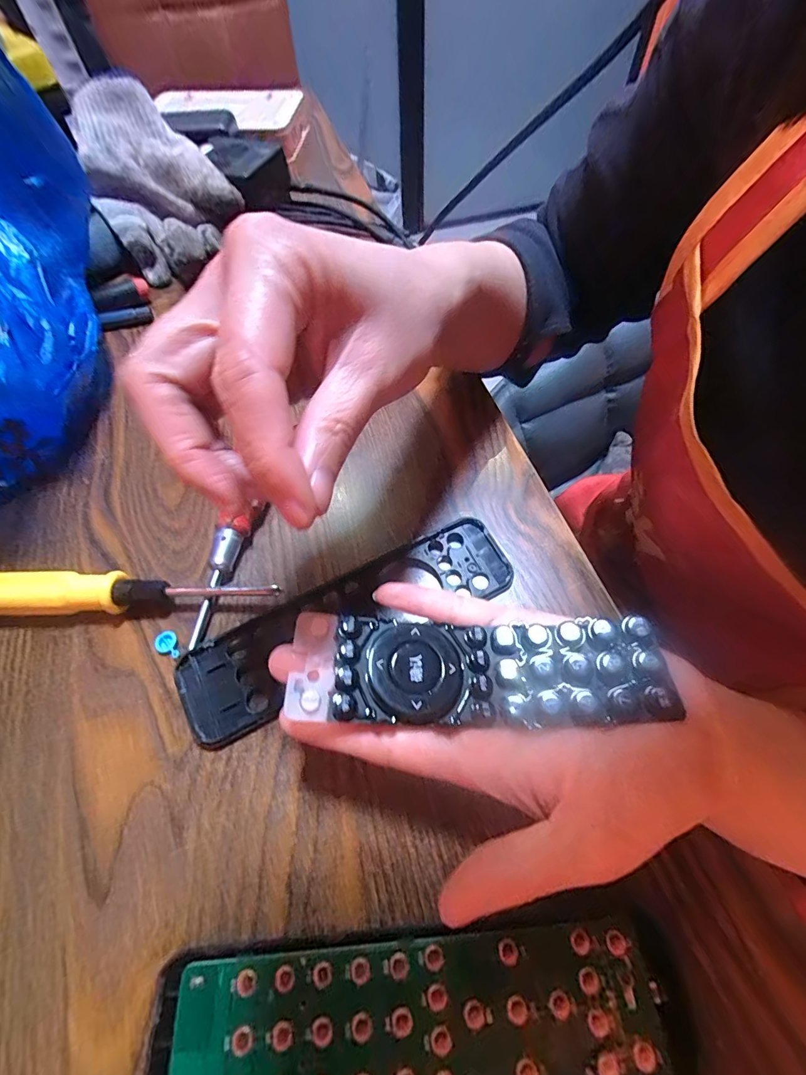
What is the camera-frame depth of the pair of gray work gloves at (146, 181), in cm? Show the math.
Edges: (71, 99), (213, 256)
True size parallel to the image plane ≈ 17.8 cm
Size in pixels = √((213 - 71)² + (256 - 99)²) = 212 px
Focal length ≈ 430 px
Distance from the camera = focal length · true size / size in pixels = 430 · 17.8 / 212 = 36.1 cm
